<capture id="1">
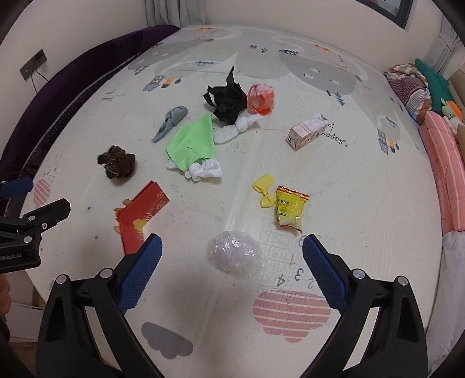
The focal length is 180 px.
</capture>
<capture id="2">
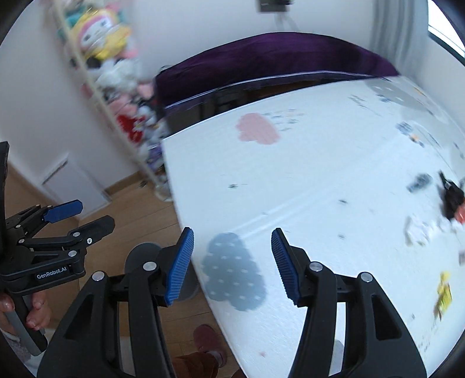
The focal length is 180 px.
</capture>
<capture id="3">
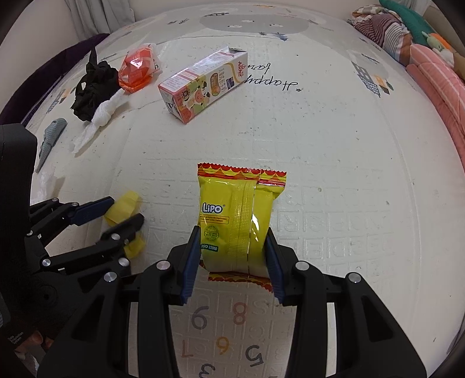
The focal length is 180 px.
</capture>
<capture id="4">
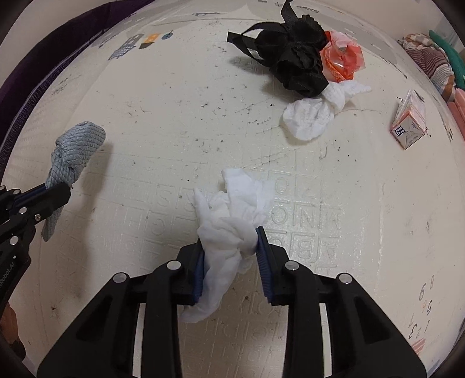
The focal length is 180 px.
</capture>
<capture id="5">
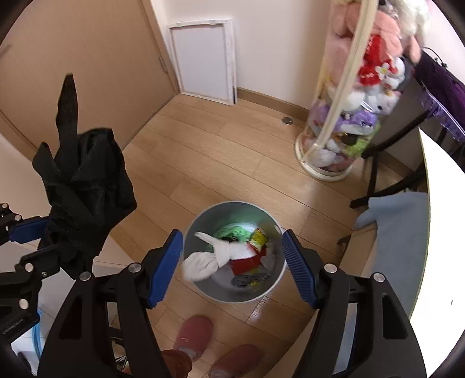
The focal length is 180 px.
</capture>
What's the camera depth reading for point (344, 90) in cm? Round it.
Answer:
34 cm
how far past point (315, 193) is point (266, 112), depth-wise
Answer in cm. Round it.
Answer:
20 cm
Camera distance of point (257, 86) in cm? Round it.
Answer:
81 cm
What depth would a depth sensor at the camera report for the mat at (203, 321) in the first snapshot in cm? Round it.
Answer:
25 cm
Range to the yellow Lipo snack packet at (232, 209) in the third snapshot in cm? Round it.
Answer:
11 cm
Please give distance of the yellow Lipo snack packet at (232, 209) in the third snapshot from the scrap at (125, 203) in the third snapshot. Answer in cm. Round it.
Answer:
12 cm
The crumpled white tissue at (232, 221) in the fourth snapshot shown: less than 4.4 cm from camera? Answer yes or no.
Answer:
no
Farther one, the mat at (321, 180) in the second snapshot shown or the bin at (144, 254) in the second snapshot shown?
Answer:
the bin
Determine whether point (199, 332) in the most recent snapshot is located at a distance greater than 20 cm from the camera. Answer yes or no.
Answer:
yes
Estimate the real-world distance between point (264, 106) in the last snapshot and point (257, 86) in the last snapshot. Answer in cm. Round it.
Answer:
12 cm
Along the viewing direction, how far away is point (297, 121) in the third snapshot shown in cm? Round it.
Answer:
20 cm
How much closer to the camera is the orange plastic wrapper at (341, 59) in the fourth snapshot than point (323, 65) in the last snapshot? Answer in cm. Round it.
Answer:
23 cm
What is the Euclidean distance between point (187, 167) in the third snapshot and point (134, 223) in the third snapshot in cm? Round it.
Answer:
8 cm
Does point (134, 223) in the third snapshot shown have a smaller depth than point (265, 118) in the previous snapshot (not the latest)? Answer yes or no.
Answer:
yes
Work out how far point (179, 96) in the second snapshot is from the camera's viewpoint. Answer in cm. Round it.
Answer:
56 cm
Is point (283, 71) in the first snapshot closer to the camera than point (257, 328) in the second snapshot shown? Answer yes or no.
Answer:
no
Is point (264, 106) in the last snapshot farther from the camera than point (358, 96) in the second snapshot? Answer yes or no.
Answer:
yes
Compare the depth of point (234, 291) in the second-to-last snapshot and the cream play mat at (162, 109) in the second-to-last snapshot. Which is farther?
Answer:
the cream play mat at (162, 109) in the second-to-last snapshot
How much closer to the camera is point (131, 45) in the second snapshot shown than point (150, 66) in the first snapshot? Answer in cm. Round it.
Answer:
20 cm
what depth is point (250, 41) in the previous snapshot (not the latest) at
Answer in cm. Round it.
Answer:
20 cm
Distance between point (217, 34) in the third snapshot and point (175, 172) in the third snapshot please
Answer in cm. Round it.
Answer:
37 cm
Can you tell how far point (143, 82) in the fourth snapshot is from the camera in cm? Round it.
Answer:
19 cm
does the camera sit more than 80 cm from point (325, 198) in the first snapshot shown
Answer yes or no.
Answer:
no
